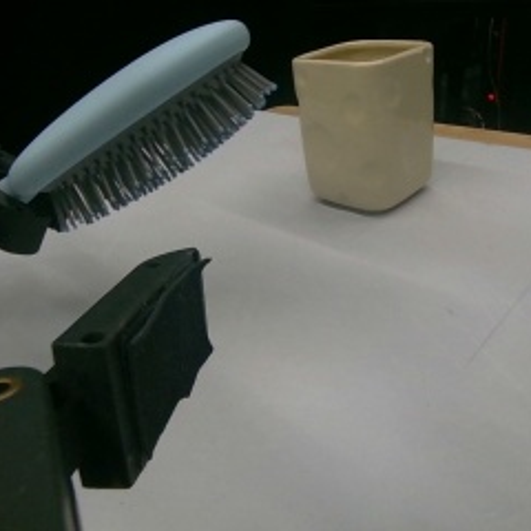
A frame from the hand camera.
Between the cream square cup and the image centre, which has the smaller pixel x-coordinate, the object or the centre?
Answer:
the centre
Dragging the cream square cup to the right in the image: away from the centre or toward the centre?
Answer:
away from the centre
